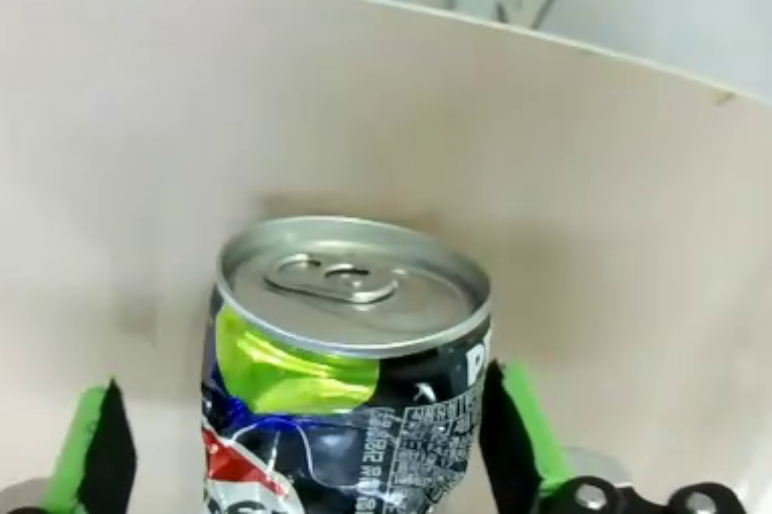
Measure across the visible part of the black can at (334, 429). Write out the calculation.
Real size ≈ 4.5 cm
Edges: (204, 429), (476, 429)
Apparent size = 476 − 204 = 272 px
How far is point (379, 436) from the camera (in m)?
0.108
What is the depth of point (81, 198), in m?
0.129
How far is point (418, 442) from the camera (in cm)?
11.0
